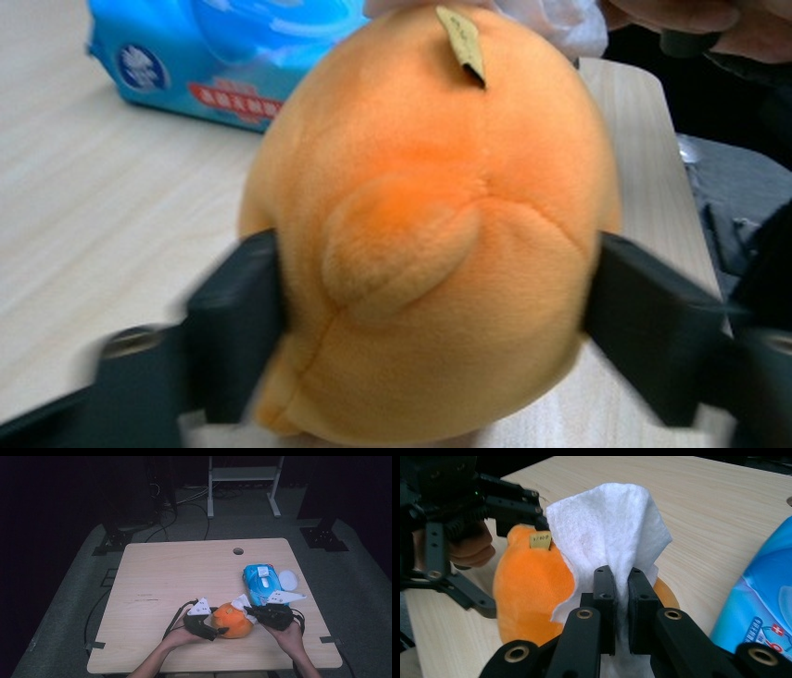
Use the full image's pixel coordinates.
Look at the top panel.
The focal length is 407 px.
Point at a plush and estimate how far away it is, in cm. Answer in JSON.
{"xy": [431, 233], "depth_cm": 6.7}
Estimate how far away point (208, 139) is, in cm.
24.6
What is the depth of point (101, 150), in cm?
23.1
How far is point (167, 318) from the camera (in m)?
0.164
